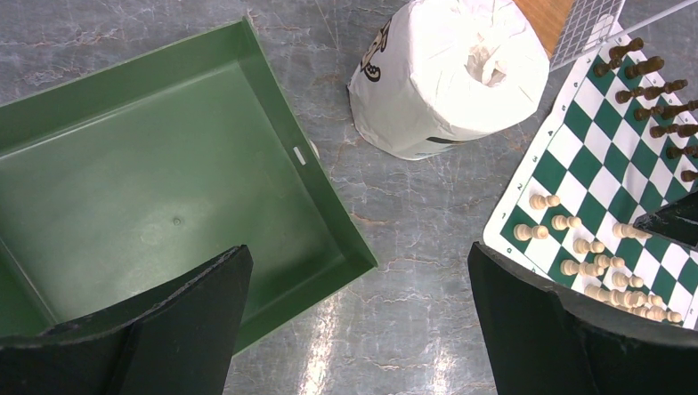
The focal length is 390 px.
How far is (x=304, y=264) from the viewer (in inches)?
11.96

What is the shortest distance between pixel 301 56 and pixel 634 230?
0.400 metres

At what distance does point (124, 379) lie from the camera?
0.070 meters

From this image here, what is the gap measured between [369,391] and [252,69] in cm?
27.0

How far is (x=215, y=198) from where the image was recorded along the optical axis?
286 mm

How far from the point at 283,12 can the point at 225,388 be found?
0.296 metres

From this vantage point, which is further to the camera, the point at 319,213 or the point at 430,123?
the point at 319,213

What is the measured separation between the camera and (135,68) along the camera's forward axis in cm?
23.5

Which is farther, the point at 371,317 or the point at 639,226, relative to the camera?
the point at 639,226

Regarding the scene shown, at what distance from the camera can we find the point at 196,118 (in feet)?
0.938

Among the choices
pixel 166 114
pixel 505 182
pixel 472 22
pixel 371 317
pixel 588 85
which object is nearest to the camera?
pixel 472 22

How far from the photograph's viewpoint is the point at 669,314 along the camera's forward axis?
1.453ft

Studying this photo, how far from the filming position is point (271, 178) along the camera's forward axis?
301 millimetres

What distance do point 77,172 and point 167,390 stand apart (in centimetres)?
23.1

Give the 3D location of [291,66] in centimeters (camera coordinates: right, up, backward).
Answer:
(-4.6, 10.7, -31.6)

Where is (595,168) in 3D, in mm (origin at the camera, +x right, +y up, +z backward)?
(277, 33, -420)

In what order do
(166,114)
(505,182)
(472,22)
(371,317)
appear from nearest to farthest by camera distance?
(472,22) → (166,114) → (371,317) → (505,182)

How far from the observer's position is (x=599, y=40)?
0.341 meters

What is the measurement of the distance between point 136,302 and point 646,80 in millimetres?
589

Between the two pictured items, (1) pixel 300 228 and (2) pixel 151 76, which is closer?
(2) pixel 151 76

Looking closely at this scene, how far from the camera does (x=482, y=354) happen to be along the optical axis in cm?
35.5

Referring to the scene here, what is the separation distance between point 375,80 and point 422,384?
0.259m

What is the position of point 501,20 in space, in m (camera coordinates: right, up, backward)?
(0.101, 0.117, -0.251)
